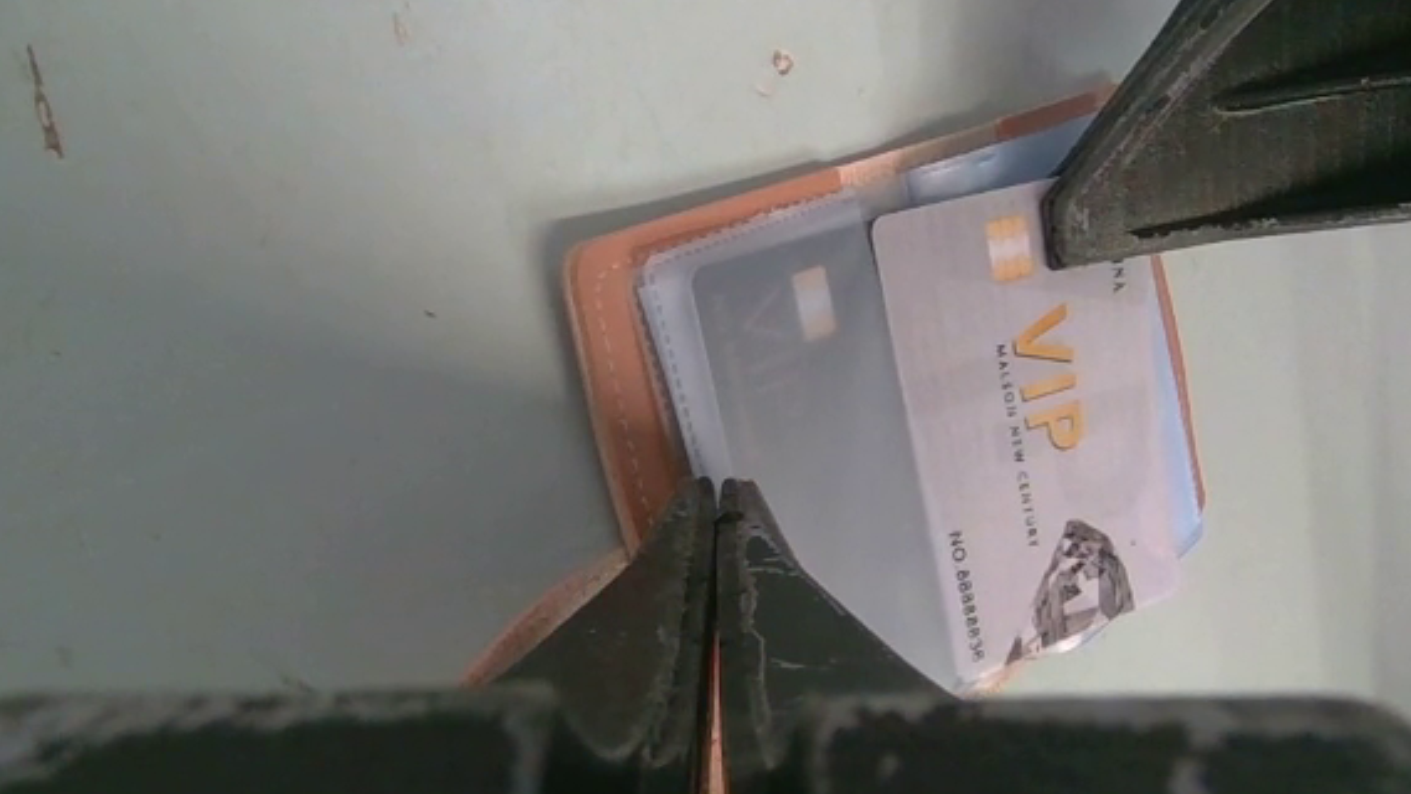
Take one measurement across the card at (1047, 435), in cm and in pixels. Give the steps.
True span ≈ 8.7 cm
Edges: (1001, 192), (1087, 638)
Apparent span = √((1087 - 1001)² + (638 - 192)²) = 454 px
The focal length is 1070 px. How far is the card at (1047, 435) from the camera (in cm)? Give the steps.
Distance = focal length × true span / apparent span = 1070 × 8.7 / 454 = 20.5 cm
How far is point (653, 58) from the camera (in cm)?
15.6
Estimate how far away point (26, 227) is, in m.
0.104
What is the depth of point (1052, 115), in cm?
22.1
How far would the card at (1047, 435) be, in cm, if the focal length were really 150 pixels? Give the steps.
Distance = focal length × true span / apparent span = 150 × 8.7 / 454 = 2.9 cm
